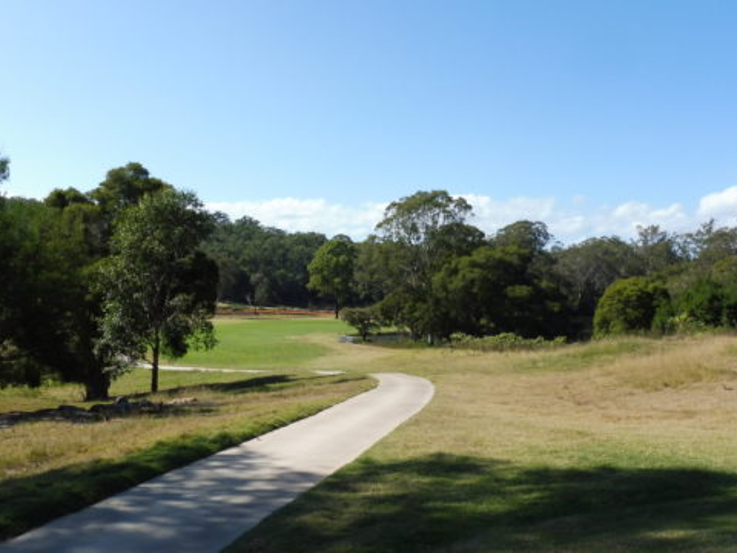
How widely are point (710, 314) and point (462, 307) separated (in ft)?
67.3

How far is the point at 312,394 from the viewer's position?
933 inches

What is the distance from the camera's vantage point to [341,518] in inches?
294

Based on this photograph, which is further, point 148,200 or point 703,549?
point 148,200

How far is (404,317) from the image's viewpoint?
63062mm

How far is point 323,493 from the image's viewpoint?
862cm

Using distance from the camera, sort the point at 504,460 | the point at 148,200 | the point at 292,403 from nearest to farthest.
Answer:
the point at 504,460, the point at 292,403, the point at 148,200

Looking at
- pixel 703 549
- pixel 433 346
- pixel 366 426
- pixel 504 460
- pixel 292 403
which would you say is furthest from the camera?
pixel 433 346

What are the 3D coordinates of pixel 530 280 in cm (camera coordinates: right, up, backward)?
(1547, -37, -6457)

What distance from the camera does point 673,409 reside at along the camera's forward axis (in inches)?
751

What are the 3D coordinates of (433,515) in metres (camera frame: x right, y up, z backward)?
(0.73, -2.67, -7.55)

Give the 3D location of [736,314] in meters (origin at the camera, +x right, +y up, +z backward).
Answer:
(25.04, -2.57, -46.25)

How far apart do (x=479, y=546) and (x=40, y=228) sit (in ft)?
87.3

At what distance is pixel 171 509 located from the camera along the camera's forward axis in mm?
7897

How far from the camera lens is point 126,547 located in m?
6.54

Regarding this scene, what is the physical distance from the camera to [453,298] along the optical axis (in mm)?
59503

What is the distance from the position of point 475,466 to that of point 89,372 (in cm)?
2423

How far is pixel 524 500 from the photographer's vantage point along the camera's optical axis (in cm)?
832

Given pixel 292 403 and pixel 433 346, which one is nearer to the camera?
pixel 292 403

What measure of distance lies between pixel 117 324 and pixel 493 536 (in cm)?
2448

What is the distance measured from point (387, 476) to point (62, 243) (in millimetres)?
23490

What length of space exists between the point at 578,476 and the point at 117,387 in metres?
33.6

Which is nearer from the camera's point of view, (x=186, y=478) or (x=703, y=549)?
(x=703, y=549)
